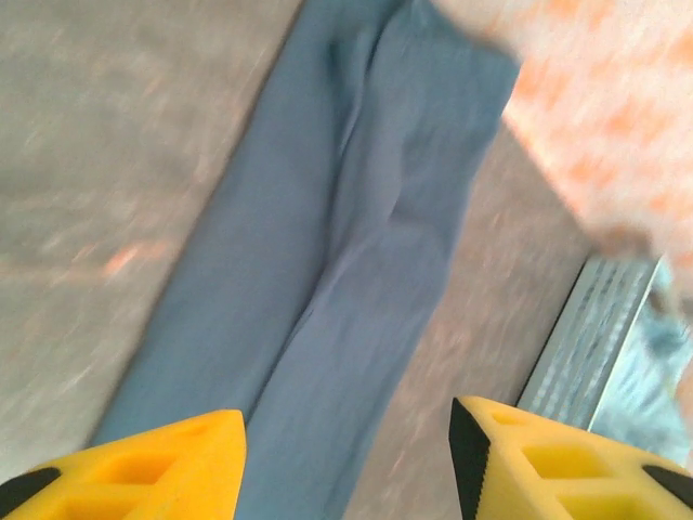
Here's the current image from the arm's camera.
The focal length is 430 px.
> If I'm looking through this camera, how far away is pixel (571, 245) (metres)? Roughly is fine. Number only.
0.53
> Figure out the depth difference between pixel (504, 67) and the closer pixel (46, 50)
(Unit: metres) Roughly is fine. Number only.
0.17
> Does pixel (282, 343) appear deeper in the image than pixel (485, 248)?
no
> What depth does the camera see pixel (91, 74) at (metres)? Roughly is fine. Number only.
0.21
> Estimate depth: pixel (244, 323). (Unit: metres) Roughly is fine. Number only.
0.27
